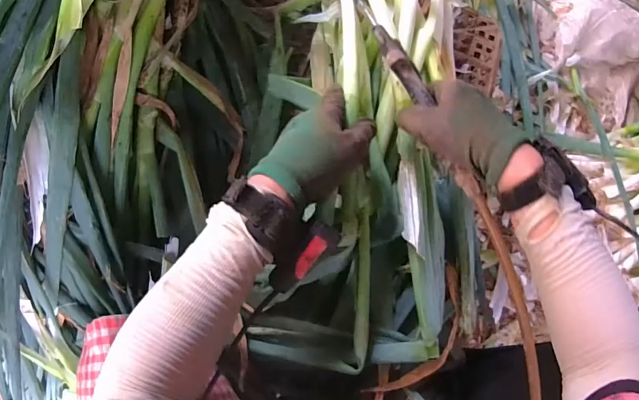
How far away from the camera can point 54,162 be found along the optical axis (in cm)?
35.2

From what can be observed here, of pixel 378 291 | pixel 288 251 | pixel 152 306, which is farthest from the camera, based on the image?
pixel 378 291

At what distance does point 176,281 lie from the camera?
28.3 centimetres

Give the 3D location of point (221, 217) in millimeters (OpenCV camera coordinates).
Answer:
(-72, 13, 303)

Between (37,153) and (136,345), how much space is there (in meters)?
0.235

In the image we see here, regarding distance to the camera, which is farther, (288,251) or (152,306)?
(288,251)

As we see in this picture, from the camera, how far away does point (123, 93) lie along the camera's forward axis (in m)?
0.409

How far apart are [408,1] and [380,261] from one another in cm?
34.2

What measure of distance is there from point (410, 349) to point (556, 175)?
0.711 feet

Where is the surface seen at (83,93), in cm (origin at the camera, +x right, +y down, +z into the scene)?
(-25.0, -11.6, 38.4)

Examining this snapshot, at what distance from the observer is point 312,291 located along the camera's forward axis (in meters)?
0.501

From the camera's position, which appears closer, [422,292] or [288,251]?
[288,251]

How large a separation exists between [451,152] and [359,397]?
34.4 cm

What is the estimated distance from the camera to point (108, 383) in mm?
248

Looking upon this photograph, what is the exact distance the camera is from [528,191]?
306 millimetres

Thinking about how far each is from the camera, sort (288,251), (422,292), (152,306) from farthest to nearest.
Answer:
(422,292) → (288,251) → (152,306)

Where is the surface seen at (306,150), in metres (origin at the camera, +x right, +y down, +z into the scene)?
(-0.010, -0.040, 0.331)

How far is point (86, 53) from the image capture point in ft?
1.235

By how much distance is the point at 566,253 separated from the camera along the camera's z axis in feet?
0.953

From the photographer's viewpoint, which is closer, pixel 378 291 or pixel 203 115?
pixel 378 291

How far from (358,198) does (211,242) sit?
0.512 feet

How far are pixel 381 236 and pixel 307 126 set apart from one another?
15.5cm

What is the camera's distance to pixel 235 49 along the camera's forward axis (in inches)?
21.64
